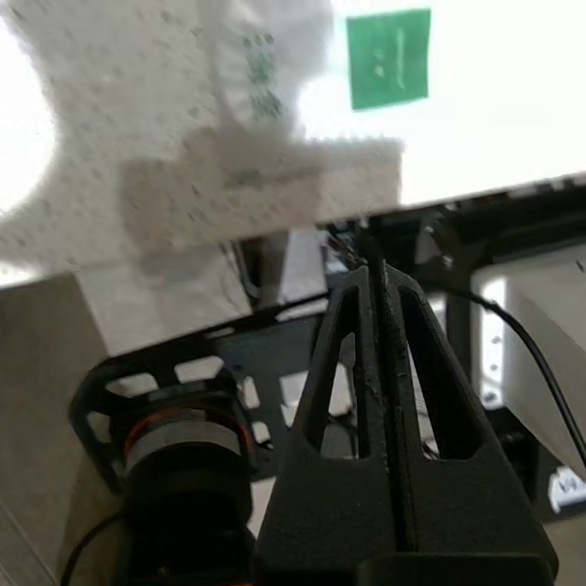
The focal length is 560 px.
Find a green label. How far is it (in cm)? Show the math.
Position in the image: (387, 37)
Endpoints: (349, 61), (427, 57)
Size in pixels = √((427 - 349)² + (61 - 57)²) = 78 px
Physical size ≈ 2.7 cm
Distance from the camera = focal length · physical size / size in pixels = 560 · 2.7 / 78 = 19.4 cm
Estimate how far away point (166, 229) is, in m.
0.202
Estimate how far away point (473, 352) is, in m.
0.427
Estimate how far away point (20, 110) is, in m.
0.173
